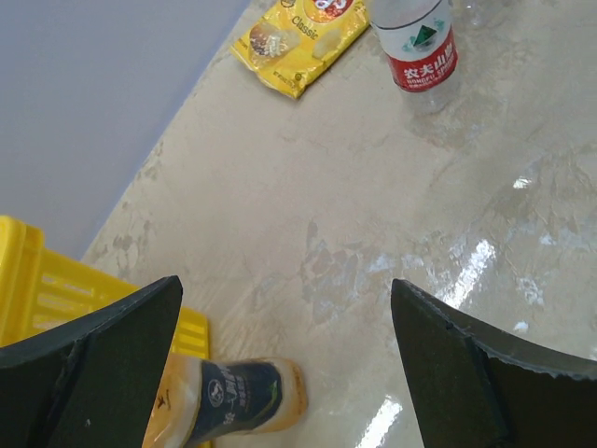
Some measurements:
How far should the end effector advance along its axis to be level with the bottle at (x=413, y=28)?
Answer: 9.3in.
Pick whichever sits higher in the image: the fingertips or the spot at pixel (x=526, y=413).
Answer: The fingertips.
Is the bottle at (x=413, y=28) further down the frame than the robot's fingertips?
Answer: No.
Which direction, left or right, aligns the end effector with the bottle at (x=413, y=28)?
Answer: Right.
